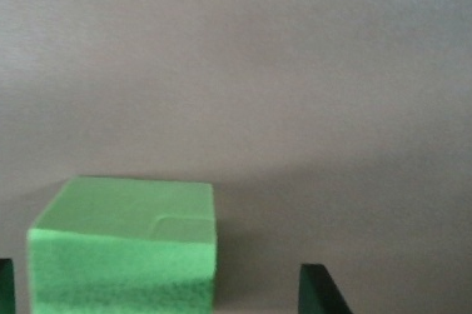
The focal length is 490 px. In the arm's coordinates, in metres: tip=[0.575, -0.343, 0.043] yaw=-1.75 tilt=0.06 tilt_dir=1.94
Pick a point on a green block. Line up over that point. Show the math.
Green block: pixel (122, 249)
Spot straight below the gripper: (157, 288)
Error right in the picture ~ -0.008 m
Error up in the picture ~ 0.019 m
Picture right, in the arm's axes = (cos(yaw), sin(yaw)) = (cos(-1.75), sin(-1.75)) = (-0.178, -0.984)
Picture up, in the arm's axes = (-sin(yaw), cos(yaw)) = (0.984, -0.178)
Move = error right * picture right + error up * picture up = -0.008 * (-0.178, -0.984) + 0.019 * (0.984, -0.178) = (0.020, 0.004) m
New position = tip + move = (0.575, -0.343) + (0.020, 0.004) = (0.595, -0.339) m
Length of the move = sqrt(0.020**2 + 0.004**2) = 0.02040 m
Lined up already (within 0.02 m)? 0.02040 >= 0.02, so no
